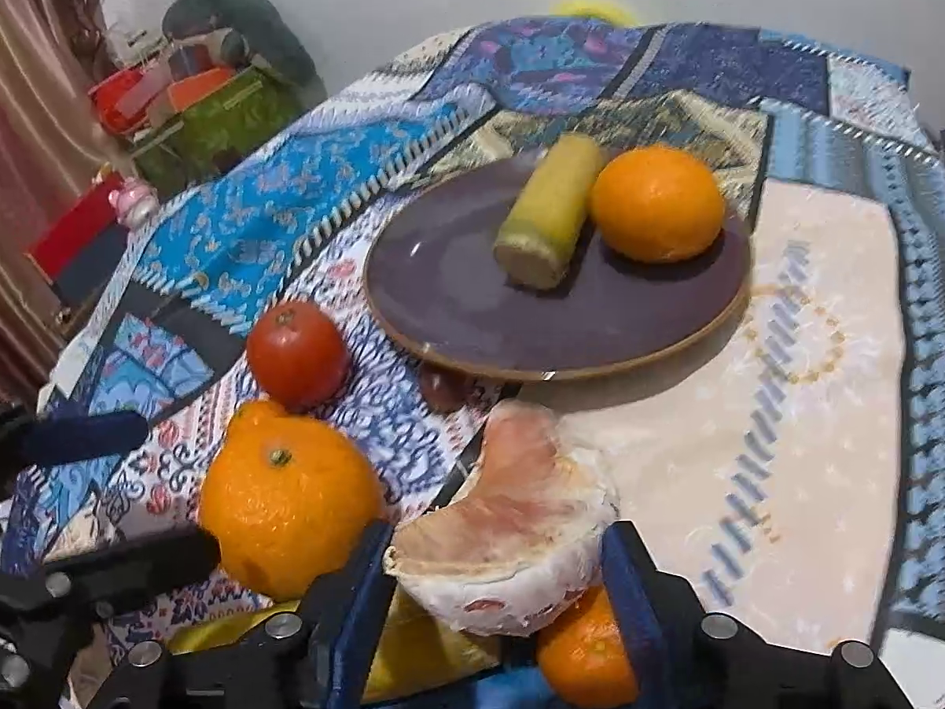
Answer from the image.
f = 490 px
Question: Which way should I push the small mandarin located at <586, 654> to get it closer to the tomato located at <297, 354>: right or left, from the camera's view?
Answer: left

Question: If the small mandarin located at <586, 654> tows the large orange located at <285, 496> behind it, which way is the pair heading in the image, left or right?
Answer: right

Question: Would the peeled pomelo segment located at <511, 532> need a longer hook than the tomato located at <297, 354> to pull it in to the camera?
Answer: no

